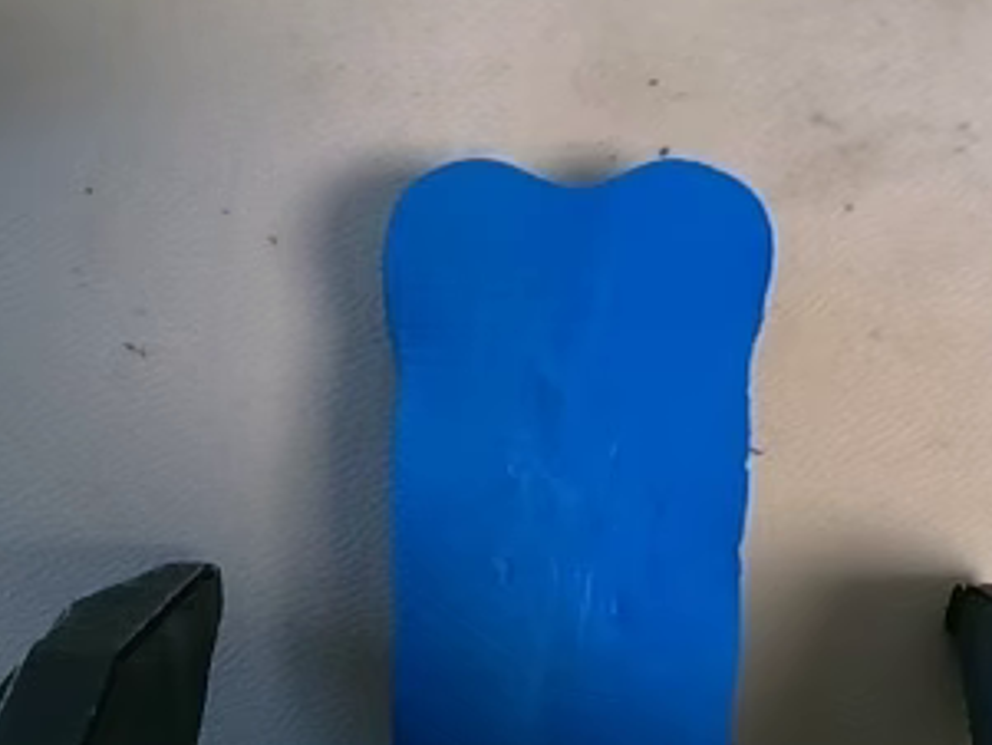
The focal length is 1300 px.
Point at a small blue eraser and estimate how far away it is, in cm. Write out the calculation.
Pixel: (568, 614)
Edges: (393, 559), (739, 571)
Apparent span = √((739 − 393)² + (571 − 559)²) = 346 px
Real span ≈ 2.8 cm
Distance = focal length × real span ÷ apparent span = 1300 × 2.8 ÷ 346 = 10.5 cm
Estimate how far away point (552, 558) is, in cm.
10.5
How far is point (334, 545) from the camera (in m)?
0.119
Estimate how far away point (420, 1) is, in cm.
11.9
